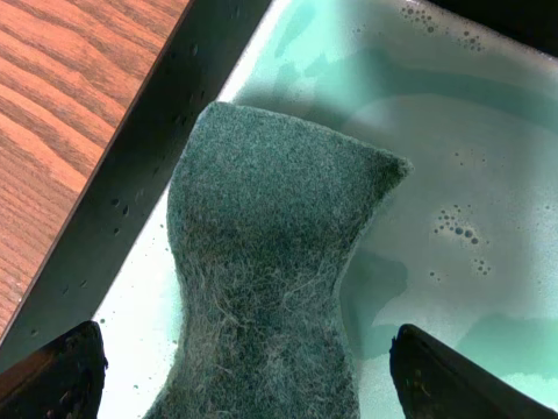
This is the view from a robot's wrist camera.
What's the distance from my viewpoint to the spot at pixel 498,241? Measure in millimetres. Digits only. 134
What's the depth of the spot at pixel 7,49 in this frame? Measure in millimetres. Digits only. 146
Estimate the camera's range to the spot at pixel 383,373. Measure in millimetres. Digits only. 131
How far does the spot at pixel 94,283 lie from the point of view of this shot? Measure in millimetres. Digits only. 126
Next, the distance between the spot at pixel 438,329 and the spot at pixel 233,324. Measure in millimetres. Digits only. 73
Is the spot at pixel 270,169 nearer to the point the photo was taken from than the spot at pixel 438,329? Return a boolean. true
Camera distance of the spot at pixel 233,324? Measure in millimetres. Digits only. 104
